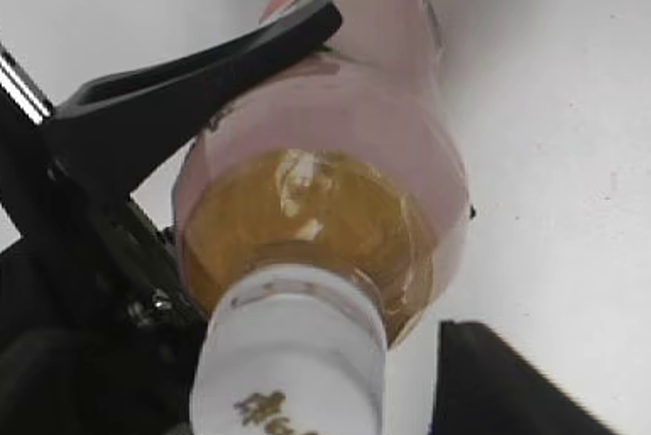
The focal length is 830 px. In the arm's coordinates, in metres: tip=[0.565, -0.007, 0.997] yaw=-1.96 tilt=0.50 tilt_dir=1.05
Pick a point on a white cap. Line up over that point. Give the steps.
White cap: pixel (286, 396)
Going straight down, the gripper lands at: (312, 326)
Gap right in the image ≈ -0.001 m
Gap up in the image ≈ -0.010 m
Image right, in the arm's axes = (cos(yaw), sin(yaw)) = (cos(-1.96), sin(-1.96)) = (-0.379, -0.925)
Image up, in the arm's axes = (-sin(yaw), cos(yaw)) = (0.925, -0.379)
Move = gap right × image right + gap up × image up = -0.001 × (-0.379, -0.925) + (-0.010) × (0.925, -0.379) = (-0.009, 0.005) m
Target = tip + move = (0.565, -0.007) + (-0.009, 0.005) = (0.556, -0.002) m
Distance to move = √((-0.009)² + 0.005²) = 0.010 m
Lined up before moving (within 0.02 m)? 0.010 < 0.02, so yes
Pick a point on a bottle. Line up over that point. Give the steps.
Bottle: pixel (320, 197)
Going straight down, the gripper lands at: (312, 326)
Gap right in the image ≈ -0.015 m
Gap up in the image ≈ 0.009 m
Image right, in the arm's axes = (cos(yaw), sin(yaw)) = (cos(-1.96), sin(-1.96)) = (-0.379, -0.925)
Image up, in the arm's axes = (-sin(yaw), cos(yaw)) = (0.925, -0.379)
Move = gap right × image right + gap up × image up = -0.015 × (-0.379, -0.925) + 0.009 × (0.925, -0.379) = (0.014, 0.010) m
Target = tip + move = (0.565, -0.007) + (0.014, 0.010) = (0.579, 0.003) m
Distance to move = √(0.014² + 0.010²) = 0.017 m
Lined up before moving (within 0.02 m)? 0.017 < 0.02, so yes
